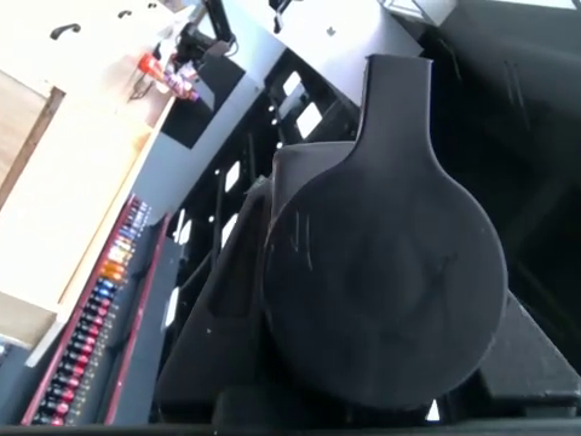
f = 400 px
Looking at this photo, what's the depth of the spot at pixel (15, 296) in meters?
0.674

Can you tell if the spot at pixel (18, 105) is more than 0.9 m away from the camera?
no

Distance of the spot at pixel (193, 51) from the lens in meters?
1.378

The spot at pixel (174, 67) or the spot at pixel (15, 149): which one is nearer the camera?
spot at pixel (15, 149)

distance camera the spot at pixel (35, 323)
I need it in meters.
0.707

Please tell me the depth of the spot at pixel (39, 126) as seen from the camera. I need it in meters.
0.542

